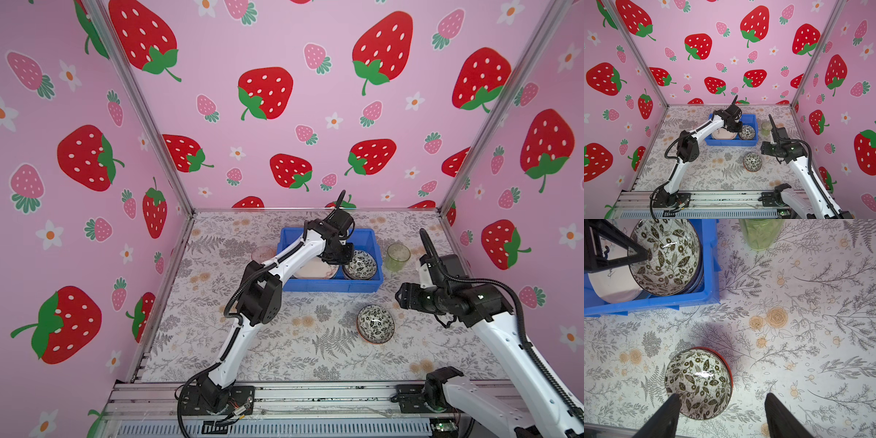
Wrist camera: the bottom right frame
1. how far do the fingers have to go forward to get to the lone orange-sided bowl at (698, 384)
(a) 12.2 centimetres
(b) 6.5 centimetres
a
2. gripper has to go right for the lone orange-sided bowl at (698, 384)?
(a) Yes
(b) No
b
